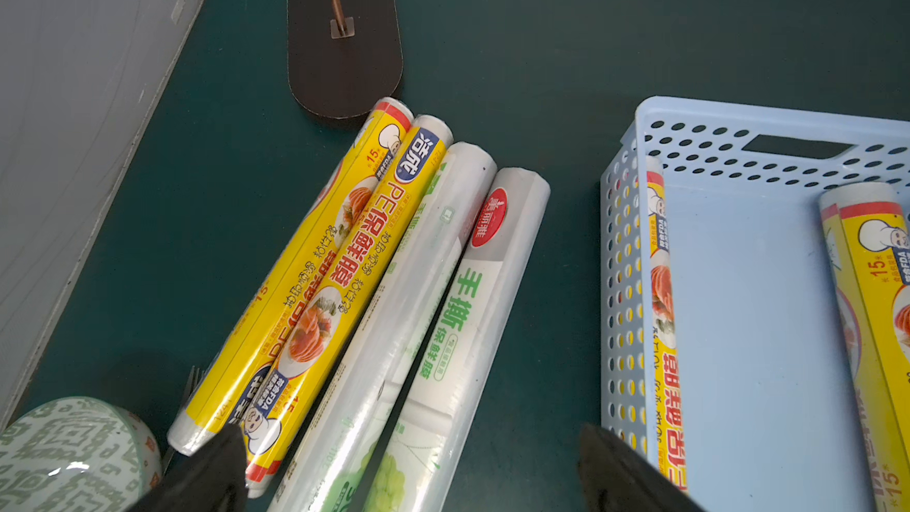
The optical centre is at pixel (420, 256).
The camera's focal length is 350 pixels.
**In the camera's frame, with x right, y down, z forward, what is the (x, y, z) position of the yellow-labelled cylindrical plastic-wrap roll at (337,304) in inches?**
(-2.3, 1.5, 10.4)

